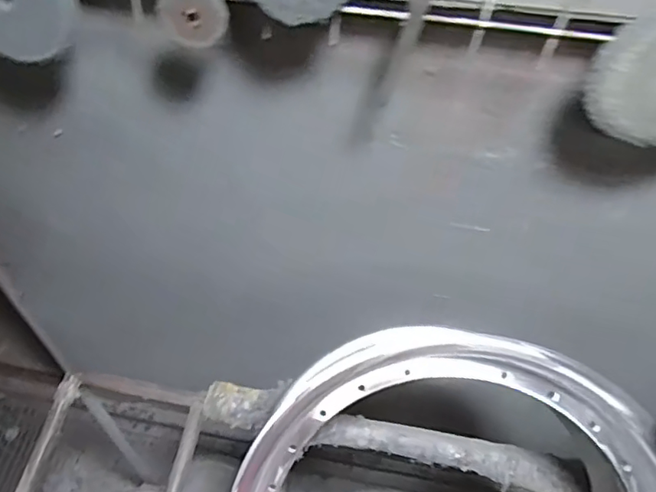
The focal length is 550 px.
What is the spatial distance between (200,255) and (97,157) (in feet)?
0.684

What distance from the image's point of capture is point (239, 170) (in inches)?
28.74

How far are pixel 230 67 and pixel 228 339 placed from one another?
1.463 feet

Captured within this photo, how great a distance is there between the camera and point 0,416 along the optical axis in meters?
1.261

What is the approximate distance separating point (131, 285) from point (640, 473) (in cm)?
73.2

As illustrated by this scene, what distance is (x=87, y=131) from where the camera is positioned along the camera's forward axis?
65.7 cm

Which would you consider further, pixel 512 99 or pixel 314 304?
pixel 314 304

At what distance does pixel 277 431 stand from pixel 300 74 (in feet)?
1.145

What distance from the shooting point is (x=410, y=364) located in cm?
53.5

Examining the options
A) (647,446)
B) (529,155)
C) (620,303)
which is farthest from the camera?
(620,303)

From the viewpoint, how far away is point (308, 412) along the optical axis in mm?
514

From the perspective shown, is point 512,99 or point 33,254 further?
point 33,254

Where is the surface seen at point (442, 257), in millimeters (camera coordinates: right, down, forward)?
(164, 24, 858)

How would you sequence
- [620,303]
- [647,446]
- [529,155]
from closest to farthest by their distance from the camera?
[647,446] < [529,155] < [620,303]

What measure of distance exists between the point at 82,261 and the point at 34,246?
0.251ft

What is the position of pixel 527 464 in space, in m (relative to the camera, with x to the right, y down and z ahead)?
(0.237, 0.269, 0.671)

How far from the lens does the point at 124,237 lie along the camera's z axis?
83.5 centimetres

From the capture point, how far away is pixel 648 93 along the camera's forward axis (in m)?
0.480

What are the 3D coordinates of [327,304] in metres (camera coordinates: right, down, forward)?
(-0.006, 0.098, 0.872)

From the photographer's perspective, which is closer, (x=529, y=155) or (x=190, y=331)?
(x=529, y=155)

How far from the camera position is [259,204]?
0.769 metres

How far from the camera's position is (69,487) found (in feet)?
3.942

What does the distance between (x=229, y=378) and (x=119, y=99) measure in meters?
0.473
